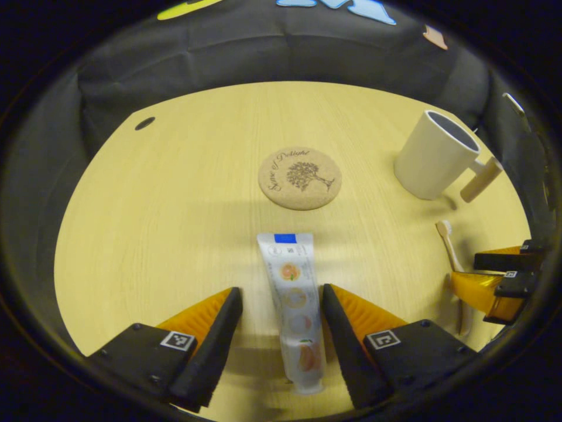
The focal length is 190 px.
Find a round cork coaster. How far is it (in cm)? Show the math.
Position in the image: (298, 172)
Opposite edges: (258, 174), (341, 182)
Apparent span = sqrt((341 - 258)^2 + (182 - 174)^2) = 83 px
Real span ≈ 10.0 cm
Distance from the camera = focal length * real span / apparent span = 190 * 10.0 / 83 = 22.9 cm
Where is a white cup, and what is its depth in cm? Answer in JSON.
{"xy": [423, 167], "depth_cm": 16.5}
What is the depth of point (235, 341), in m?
0.126
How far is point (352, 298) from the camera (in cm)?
11.9
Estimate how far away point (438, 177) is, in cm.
15.7
